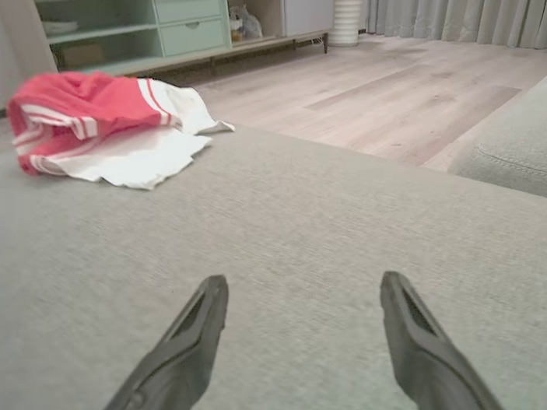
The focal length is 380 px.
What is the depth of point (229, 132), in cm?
45.2
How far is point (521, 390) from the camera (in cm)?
15.2
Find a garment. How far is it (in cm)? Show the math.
Pixel: (106, 127)
Edges: (7, 115), (209, 142)
Apparent size = √((209 - 7)² + (142 - 115)²) = 204 px
True size ≈ 20.1 cm
Depth = focal length × true size / apparent size = 380 × 20.1 / 204 = 37.4 cm
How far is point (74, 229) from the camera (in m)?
0.273
